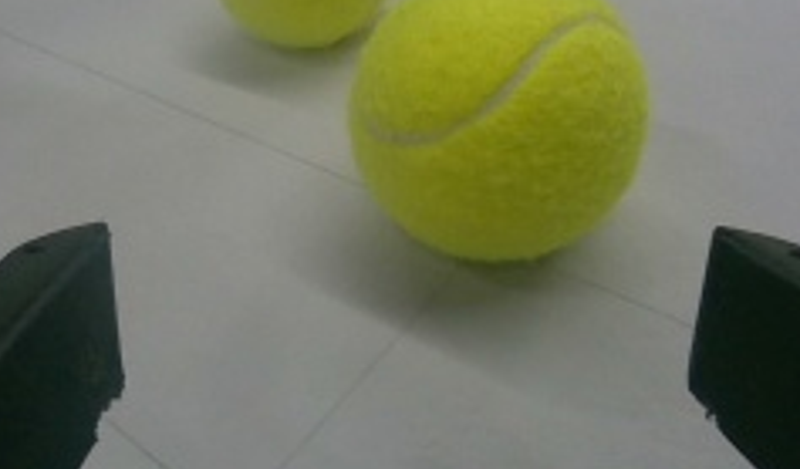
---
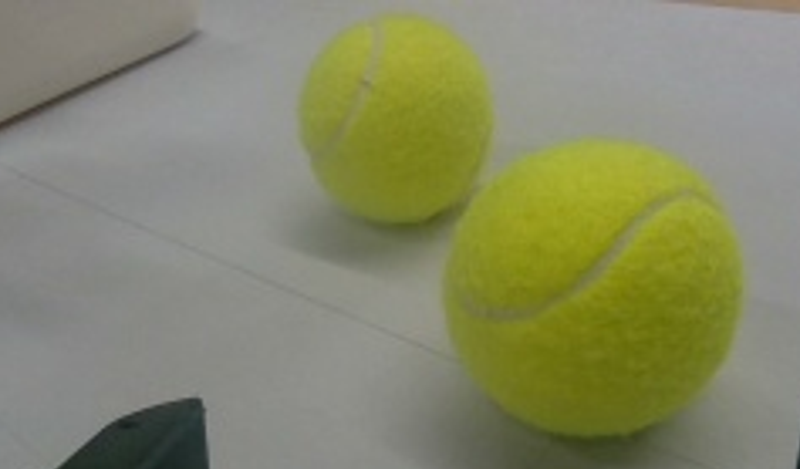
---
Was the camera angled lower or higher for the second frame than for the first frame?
Higher.
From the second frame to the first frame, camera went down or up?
Down.
